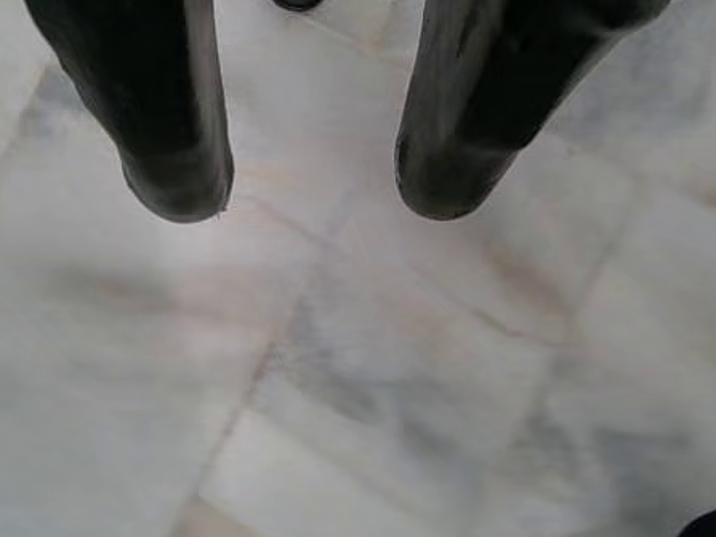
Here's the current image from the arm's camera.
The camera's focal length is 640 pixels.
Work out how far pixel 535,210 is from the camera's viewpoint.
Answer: Approx. 66.6 cm.
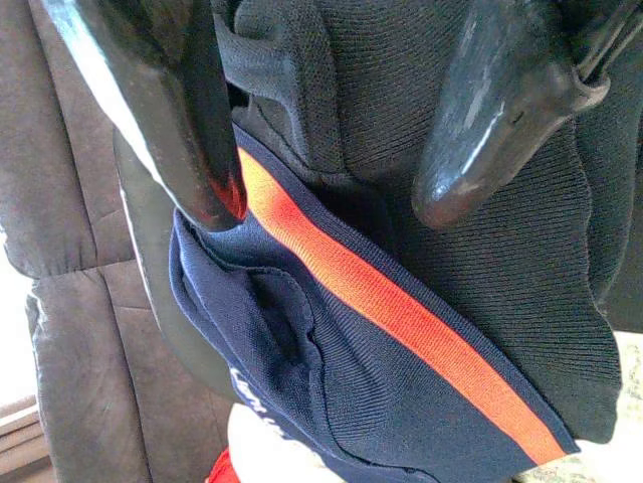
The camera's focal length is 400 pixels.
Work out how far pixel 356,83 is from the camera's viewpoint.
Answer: Approx. 10.4 cm.
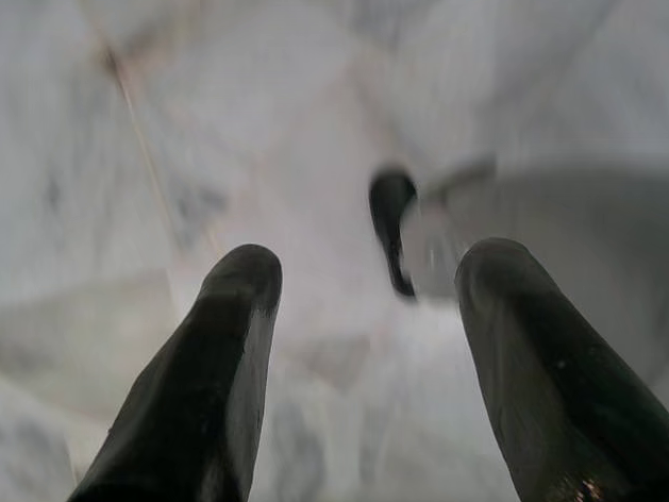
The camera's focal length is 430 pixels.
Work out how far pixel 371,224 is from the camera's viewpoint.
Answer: Approx. 63.0 cm.
